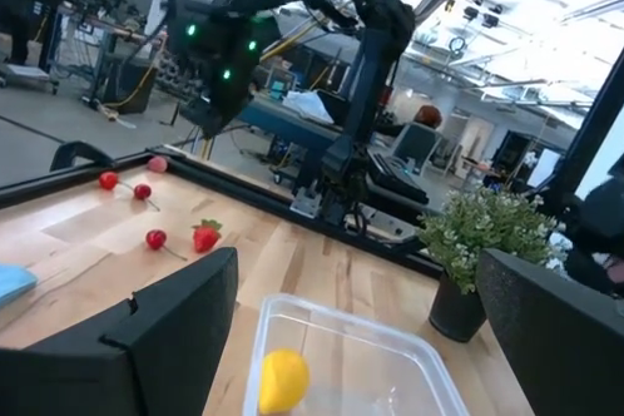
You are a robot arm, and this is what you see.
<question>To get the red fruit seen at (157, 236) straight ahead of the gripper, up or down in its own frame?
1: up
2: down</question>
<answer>2: down</answer>
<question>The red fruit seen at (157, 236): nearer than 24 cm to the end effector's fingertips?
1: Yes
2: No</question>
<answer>2: No</answer>
